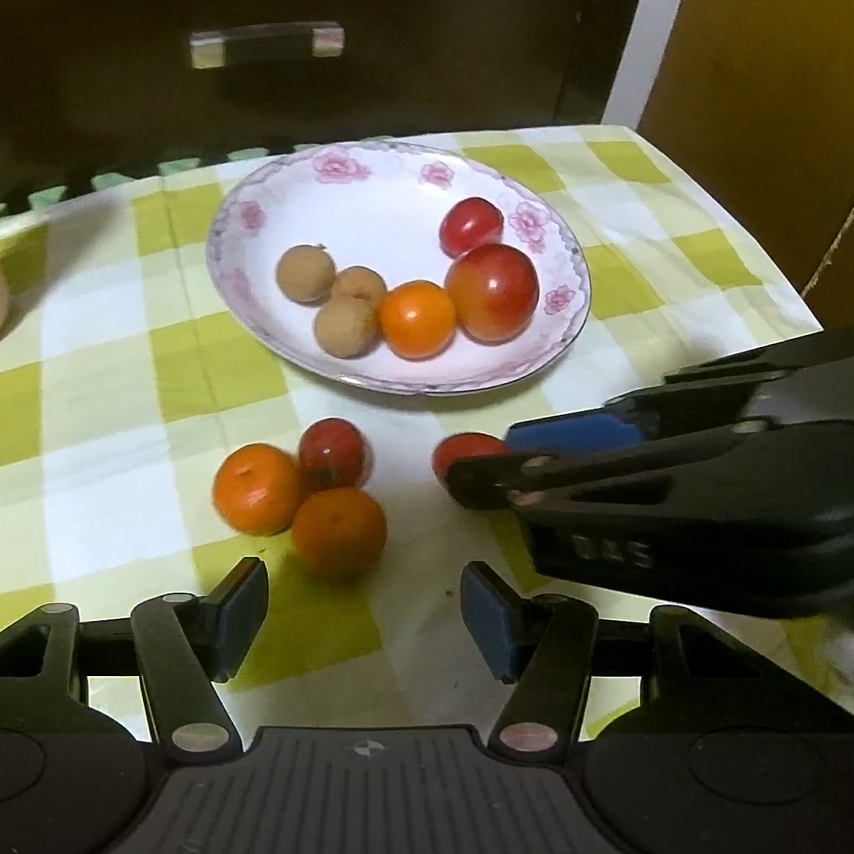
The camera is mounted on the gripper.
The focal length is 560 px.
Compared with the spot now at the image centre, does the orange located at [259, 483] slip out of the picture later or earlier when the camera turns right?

earlier

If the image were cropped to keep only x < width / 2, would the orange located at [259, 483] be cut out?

no

